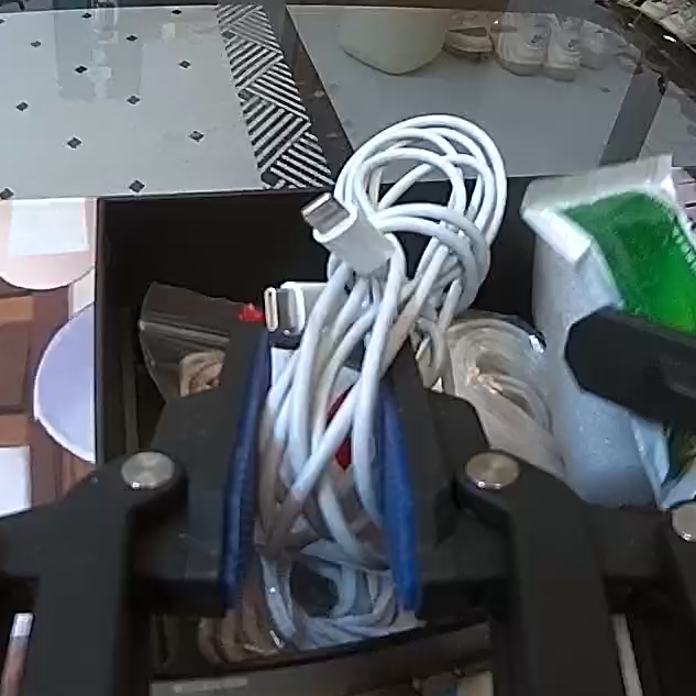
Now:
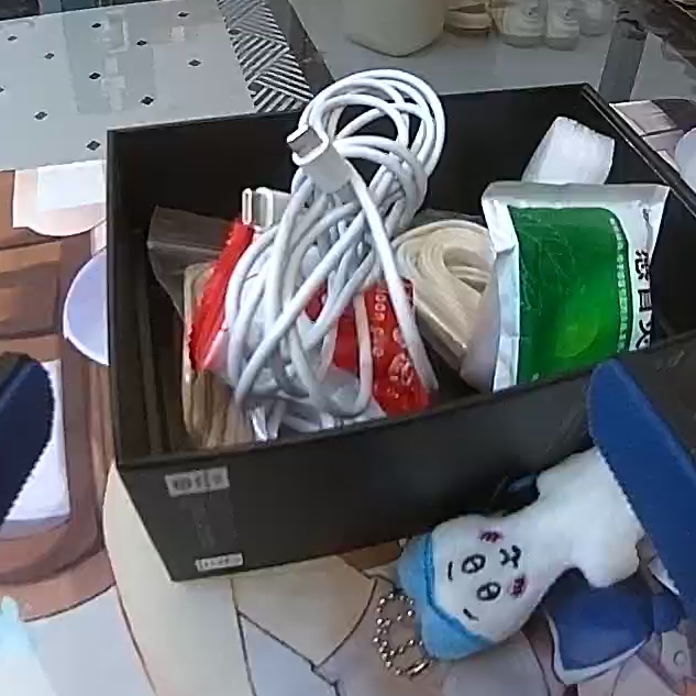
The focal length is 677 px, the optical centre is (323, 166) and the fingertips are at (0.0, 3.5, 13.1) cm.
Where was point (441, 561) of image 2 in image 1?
out of view
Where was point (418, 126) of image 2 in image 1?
[475, 184]
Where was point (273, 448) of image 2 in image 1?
[293, 659]
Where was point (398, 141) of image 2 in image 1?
[451, 205]
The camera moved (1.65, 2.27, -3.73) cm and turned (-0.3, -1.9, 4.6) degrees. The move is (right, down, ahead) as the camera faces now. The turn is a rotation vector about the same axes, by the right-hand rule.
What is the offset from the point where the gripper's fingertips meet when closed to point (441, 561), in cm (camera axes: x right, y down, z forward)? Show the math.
Same point in image 1: out of view, so can't triangulate
Depth ≈ 15.1 cm
Right of the camera ≈ 3.0 cm
Down from the camera ≈ 10.2 cm
From the fingertips = (right, down, depth) - fingertips = (3.0, 10.2, 15.1) - (0.0, 3.5, 13.1) = (3.0, 6.7, 2.0) cm
Would closing now pinch that exact spot? no
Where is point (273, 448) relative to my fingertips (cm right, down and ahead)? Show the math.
Same point in image 1: (293, 659)
Lens distortion: too large to triangulate
Depth ≈ 12.4 cm
Right of the camera ≈ -1.0 cm
Down from the camera ≈ 5.5 cm
From the fingertips = (right, down, depth) - fingertips = (-1.0, 5.5, 12.4) - (0.0, 3.5, 13.1) = (-1.0, 2.0, -0.7) cm
Would closing now pinch that exact spot? no
